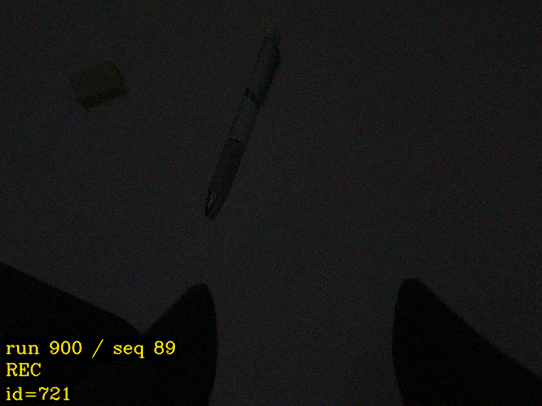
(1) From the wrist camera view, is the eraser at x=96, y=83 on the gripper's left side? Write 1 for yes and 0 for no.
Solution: 1
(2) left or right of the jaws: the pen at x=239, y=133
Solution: Left
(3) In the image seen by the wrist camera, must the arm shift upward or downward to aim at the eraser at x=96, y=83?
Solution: Up
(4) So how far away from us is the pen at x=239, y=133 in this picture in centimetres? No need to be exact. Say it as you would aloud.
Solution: Thirty-two centimetres
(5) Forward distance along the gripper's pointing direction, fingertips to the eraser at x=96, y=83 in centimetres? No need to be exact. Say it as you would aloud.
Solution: Twenty-four centimetres
